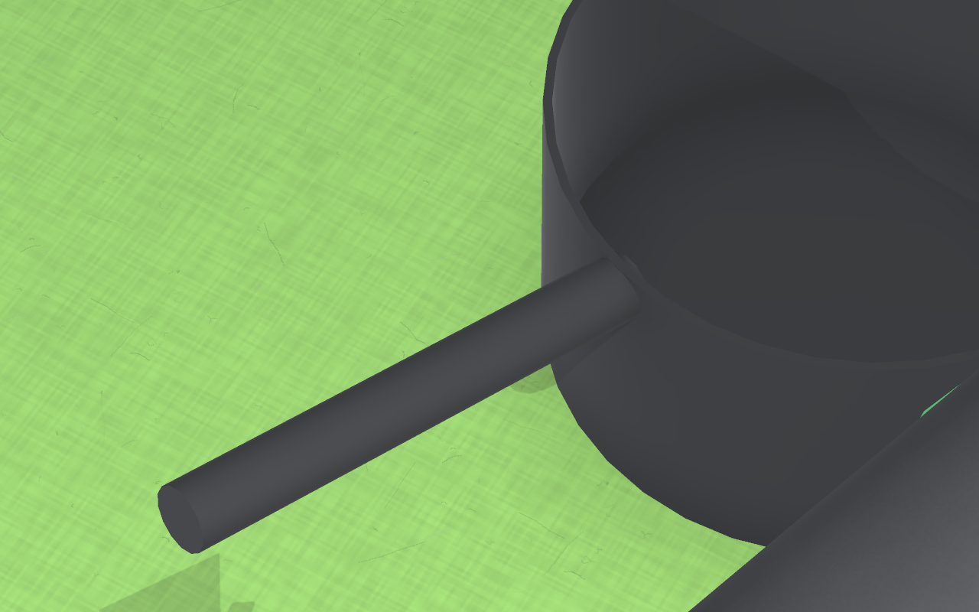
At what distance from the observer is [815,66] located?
1296 millimetres

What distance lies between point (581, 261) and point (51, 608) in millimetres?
207

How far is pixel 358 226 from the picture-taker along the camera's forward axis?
1273mm

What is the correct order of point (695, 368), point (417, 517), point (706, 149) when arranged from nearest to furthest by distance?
1. point (695, 368)
2. point (417, 517)
3. point (706, 149)

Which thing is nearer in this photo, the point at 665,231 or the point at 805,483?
the point at 805,483

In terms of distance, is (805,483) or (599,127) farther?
(599,127)

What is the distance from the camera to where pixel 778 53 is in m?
1.288

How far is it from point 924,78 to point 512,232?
0.511 ft

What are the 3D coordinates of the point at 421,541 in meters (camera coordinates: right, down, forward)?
(-0.022, 0.077, 1.201)

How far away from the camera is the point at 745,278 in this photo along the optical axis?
1.258 m

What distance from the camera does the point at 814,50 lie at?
1.288m

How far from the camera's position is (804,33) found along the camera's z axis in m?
1.280

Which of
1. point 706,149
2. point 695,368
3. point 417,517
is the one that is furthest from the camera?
point 706,149

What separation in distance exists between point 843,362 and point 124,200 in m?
0.296

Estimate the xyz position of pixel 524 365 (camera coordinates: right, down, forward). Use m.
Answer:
(0.011, 0.018, 1.103)

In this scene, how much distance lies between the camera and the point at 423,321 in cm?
125.1

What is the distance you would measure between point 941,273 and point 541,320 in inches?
8.25

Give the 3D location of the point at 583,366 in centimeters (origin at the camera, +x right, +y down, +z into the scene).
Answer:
(3.1, 2.0, 119.5)

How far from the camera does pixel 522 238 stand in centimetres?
127.1

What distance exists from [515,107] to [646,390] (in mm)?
176

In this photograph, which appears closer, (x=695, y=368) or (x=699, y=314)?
(x=695, y=368)

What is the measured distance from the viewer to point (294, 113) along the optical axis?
4.265 feet

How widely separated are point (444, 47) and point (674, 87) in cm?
9.0
